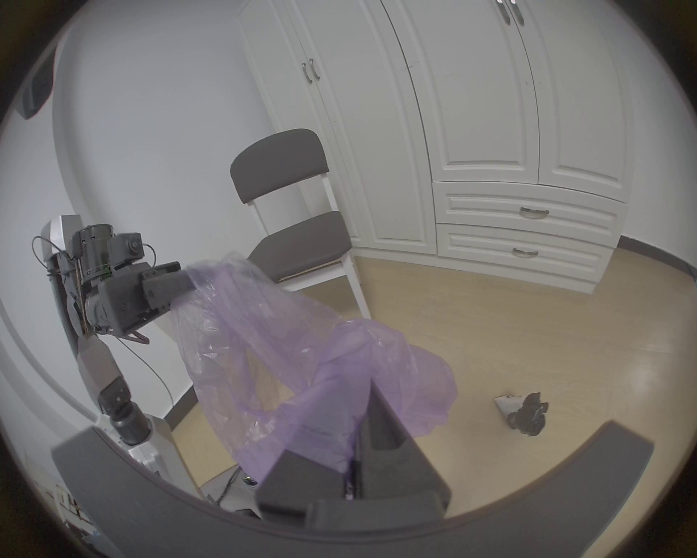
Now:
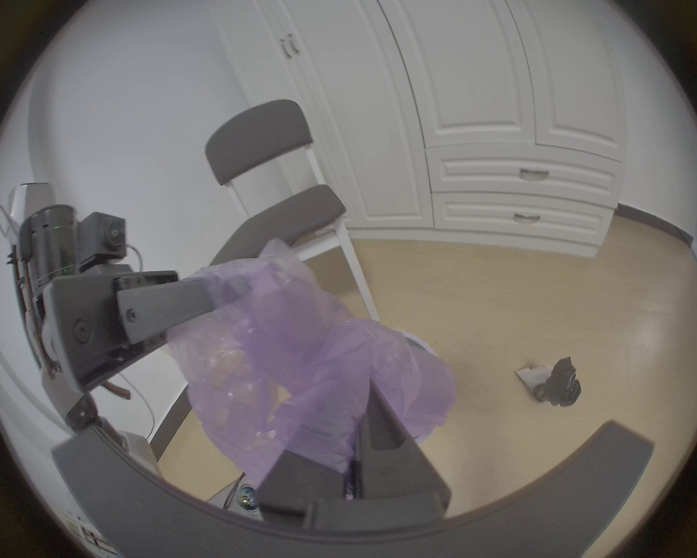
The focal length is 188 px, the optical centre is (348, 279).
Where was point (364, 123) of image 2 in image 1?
[377, 154]
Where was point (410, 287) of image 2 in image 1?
[408, 310]
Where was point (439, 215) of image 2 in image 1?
[442, 244]
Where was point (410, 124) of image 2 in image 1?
[420, 158]
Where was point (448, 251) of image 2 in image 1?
[448, 278]
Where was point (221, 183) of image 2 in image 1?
[244, 202]
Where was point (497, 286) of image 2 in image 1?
[489, 316]
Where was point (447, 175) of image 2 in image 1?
[451, 208]
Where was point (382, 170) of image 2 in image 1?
[391, 198]
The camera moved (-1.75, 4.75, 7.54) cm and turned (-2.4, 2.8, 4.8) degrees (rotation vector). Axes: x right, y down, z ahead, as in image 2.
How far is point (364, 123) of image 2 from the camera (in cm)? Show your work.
Match in image 1: (377, 154)
Lens distortion: too large to triangulate
Depth by eye: about 61.3 cm
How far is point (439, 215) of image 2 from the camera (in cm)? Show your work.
Match in image 1: (442, 244)
Lens distortion: too large to triangulate
Depth by eye: about 76.6 cm
